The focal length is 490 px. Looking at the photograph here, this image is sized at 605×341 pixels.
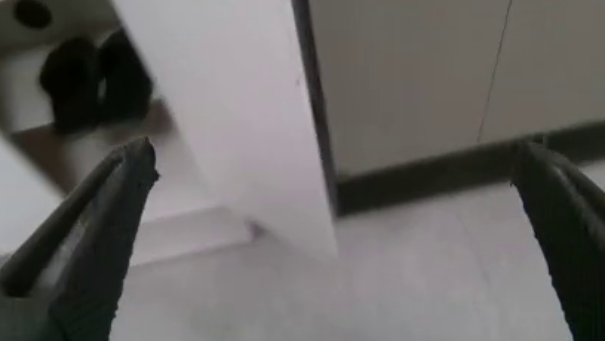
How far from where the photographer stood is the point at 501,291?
3.197 ft

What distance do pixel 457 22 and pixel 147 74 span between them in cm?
50.9

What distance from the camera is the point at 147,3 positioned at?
1.811ft

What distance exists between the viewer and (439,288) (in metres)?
0.987

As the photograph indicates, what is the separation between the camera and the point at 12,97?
84.1 centimetres

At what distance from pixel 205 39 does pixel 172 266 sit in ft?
2.223

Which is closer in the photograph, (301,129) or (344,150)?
(301,129)

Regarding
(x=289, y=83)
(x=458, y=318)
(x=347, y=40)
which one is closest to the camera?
(x=289, y=83)

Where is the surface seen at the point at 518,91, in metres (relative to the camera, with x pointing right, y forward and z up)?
(0.398, 0.876, 0.147)

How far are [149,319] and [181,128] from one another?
1.542 feet

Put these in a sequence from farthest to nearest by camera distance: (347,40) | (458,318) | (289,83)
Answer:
(458,318), (347,40), (289,83)

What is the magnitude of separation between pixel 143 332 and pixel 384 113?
0.668 metres

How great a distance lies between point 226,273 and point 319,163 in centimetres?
55.3

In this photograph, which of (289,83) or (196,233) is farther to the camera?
(196,233)

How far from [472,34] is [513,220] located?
19.66 inches

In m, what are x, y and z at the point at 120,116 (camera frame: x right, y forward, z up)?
(-0.295, 0.772, 0.088)

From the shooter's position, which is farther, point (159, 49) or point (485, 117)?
point (485, 117)

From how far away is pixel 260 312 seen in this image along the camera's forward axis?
993mm

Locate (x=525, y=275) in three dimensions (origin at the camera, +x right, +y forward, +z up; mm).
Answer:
(467, 989, -219)

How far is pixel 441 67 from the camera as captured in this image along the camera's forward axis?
781 mm

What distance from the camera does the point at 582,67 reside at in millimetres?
868

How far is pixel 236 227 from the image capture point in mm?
1089

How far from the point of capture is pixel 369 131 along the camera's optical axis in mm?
849
